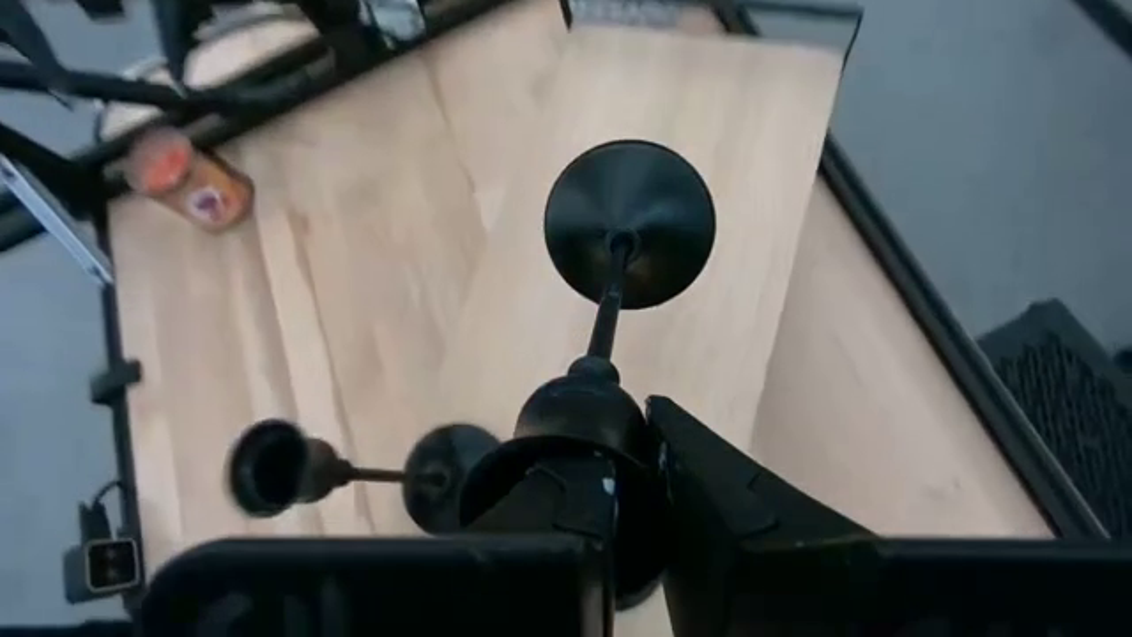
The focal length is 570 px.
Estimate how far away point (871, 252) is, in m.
0.484
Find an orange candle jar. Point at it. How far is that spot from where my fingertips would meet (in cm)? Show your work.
Where the fingertips would meet: at (623, 420), depth ~ 10.9 cm
Orange candle jar: at (183, 177), depth ~ 56.0 cm
Ahead = object depth - fingertip depth = 56.0 - 10.9 = 45.1 cm
Right of the fingertips ~ -39.1 cm
Down from the fingertips ~ -16.2 cm
Total distance = sqrt(ahead**2 + right**2 + down**2) = sqrt(45.1**2 + (-39.1)**2 + (-16.2)**2) = 61.8 cm
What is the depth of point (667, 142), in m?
0.390
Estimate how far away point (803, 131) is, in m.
0.372
